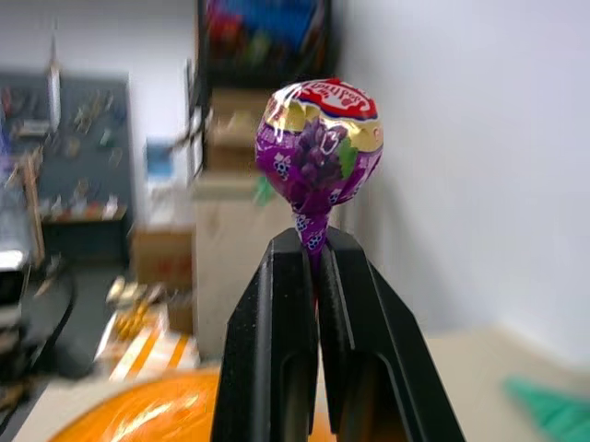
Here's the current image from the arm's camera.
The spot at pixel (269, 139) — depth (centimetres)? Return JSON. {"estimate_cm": 8.5}
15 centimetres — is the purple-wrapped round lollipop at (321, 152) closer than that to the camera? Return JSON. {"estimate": true}
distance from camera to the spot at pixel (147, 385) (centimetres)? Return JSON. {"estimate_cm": 22.4}
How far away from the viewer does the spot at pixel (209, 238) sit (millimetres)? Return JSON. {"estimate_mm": 968}
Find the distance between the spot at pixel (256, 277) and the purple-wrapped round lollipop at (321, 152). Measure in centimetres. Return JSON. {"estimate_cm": 3.0}
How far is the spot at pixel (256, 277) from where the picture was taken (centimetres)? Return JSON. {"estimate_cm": 7.5}
